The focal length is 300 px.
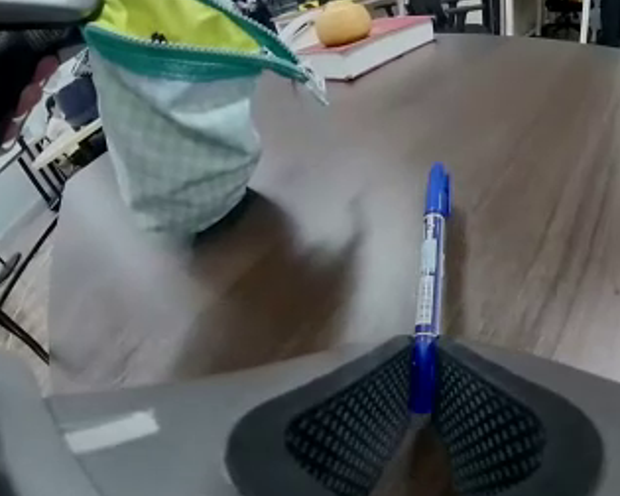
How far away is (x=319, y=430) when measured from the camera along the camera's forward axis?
7.7cm

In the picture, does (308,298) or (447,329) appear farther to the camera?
(308,298)

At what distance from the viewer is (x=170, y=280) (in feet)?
0.783

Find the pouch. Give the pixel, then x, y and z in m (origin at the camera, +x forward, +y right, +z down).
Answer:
[176, 128], at (0.180, -0.085, -0.068)

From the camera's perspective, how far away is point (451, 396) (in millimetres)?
91

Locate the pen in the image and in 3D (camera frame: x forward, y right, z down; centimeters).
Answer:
(428, 264), at (12.1, 5.0, 0.8)

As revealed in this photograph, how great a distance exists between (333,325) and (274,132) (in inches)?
11.03

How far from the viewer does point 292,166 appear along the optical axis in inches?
11.24

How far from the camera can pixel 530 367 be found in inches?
2.74

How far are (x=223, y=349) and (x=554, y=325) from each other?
17.2 cm

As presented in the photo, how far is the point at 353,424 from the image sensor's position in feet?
0.282

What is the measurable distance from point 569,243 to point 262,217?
0.715 ft

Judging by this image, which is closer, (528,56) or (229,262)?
(229,262)

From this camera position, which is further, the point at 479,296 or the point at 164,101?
the point at 164,101

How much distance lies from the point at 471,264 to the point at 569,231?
0.211ft

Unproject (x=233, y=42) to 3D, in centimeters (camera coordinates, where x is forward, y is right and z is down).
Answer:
(16.9, -5.7, -12.4)

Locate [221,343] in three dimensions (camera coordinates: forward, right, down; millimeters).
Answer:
(180, -52, 54)

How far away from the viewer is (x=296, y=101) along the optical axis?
0.423 metres

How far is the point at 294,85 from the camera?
1.620ft
